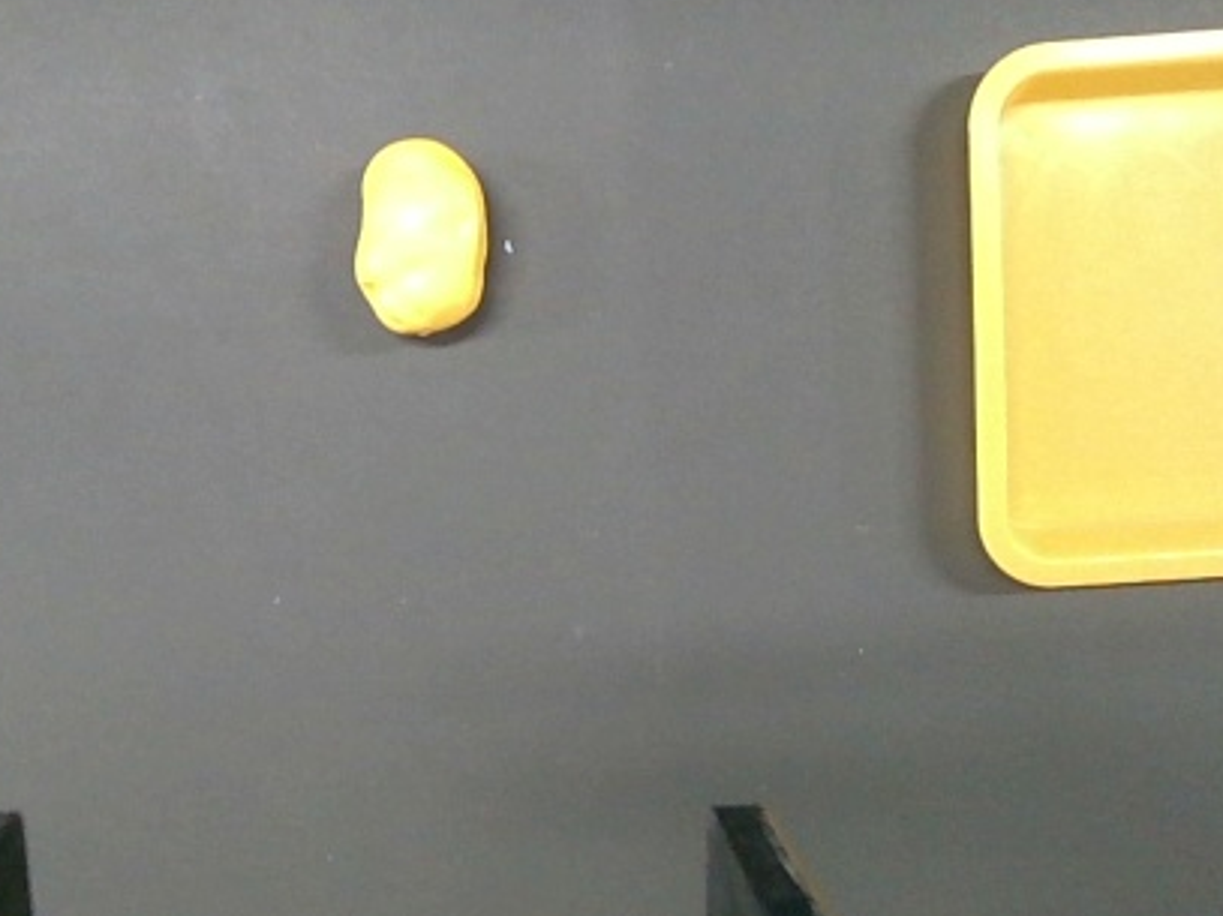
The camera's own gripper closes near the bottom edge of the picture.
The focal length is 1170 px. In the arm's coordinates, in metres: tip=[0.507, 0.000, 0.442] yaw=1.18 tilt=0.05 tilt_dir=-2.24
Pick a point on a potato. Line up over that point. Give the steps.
Potato: at (425, 238)
Spot straight below the gripper: (469, 500)
Gap right in the image ~ -0.017 m
Gap up in the image ~ 0.131 m
Image right, in the arm's axes = (cos(yaw), sin(yaw)) = (cos(1.18), sin(1.18)) = (0.381, 0.925)
Image up, in the arm's axes = (-sin(yaw), cos(yaw)) = (-0.925, 0.381)
Move = gap right * image right + gap up * image up = -0.017 * (0.381, 0.925) + 0.131 * (-0.925, 0.381) = (-0.128, 0.034) m
Goal = tip + move = (0.507, 0.000) + (-0.128, 0.034) = (0.379, 0.034) m
Length of the move = sqrt((-0.128)**2 + 0.034**2) = 0.132 m
Lined up before moving (within 0.02 m)? 0.132 >= 0.02, so no
